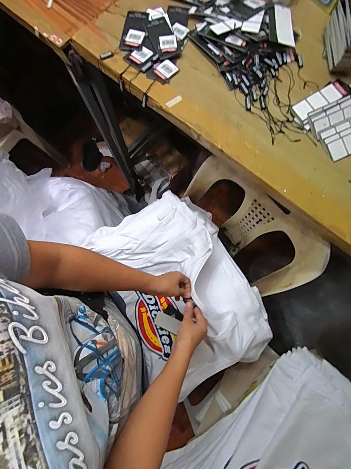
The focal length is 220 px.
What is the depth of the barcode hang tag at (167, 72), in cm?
46.0
